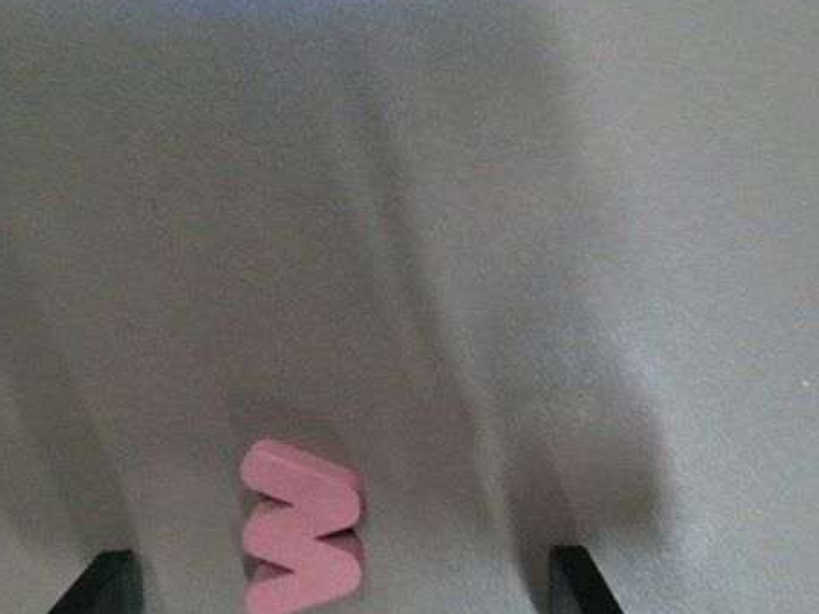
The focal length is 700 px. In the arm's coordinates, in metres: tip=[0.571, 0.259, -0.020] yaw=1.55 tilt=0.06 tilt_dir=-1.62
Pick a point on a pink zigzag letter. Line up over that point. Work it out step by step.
Pink zigzag letter: pixel (312, 560)
Spot straight below the gripper: (345, 557)
Error right in the image ≈ -0.004 m
Error up in the image ≈ 0.011 m
Image right, in the arm's axes = (cos(yaw), sin(yaw)) = (cos(1.55), sin(1.55)) = (0.021, 1.000)
Image up, in the arm's axes = (-sin(yaw), cos(yaw)) = (-1.000, 0.021)
Move = error right · image right + error up · image up = -0.004 · (0.021, 1.000) + 0.011 · (-1.000, 0.021) = (-0.011, -0.004) m
Goal = tip + move = (0.571, 0.259) + (-0.011, -0.004) = (0.560, 0.255) m
Length of the move = √((-0.011)² + (-0.004)²) = 0.012 m
Lined up before moving (within 0.02 m)? 0.012 < 0.02, so yes
